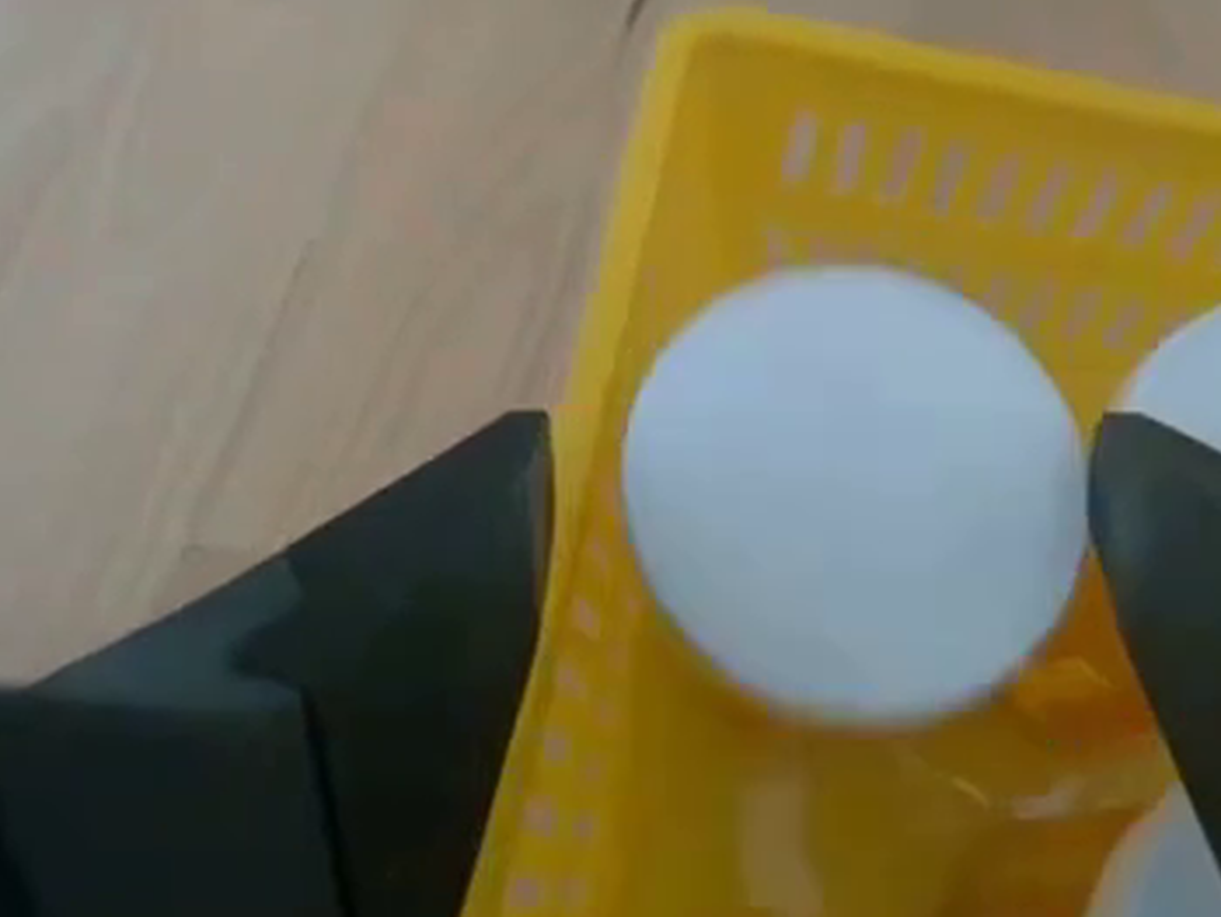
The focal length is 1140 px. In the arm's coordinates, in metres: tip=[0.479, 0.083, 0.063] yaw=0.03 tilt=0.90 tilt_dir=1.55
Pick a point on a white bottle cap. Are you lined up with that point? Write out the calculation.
White bottle cap: pixel (852, 489)
Where the gripper would land, going straight down: (816, 493)
Offset right in the picture: about 0.003 m
Offset up in the picture: about -0.001 m
Picture right, in the arm's axes = (cos(yaw), sin(yaw)) = (cos(0.03), sin(0.03)) = (1.000, 0.030)
Picture up, in the arm's axes = (-sin(yaw), cos(yaw)) = (-0.030, 1.000)
Move = offset right * picture right + offset up * picture up = 0.003 * (1.000, 0.030) + (-0.001) * (-0.030, 1.000) = (0.003, -0.001) m
New position = tip + move = (0.479, 0.083) + (0.003, -0.001) = (0.482, 0.082) m
Length of the move = sqrt(0.003^2 + (-0.001)^2) = 0.003 m
Lined up (within 0.02 m)? 0.003 < 0.02, so yes
